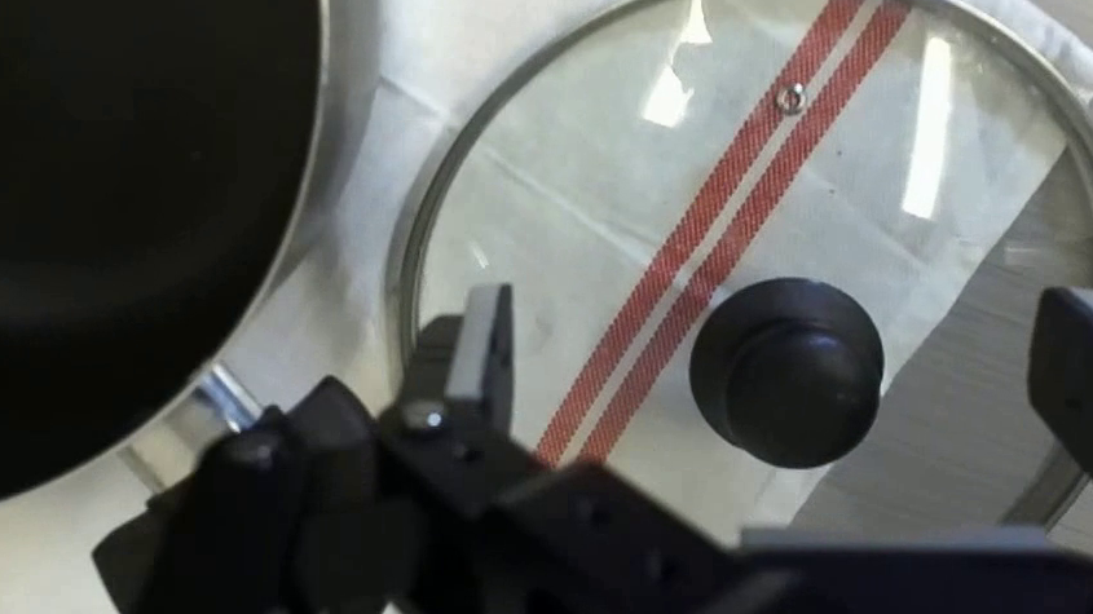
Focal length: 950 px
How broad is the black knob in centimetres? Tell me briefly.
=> Around 5.8 cm, I'd say.
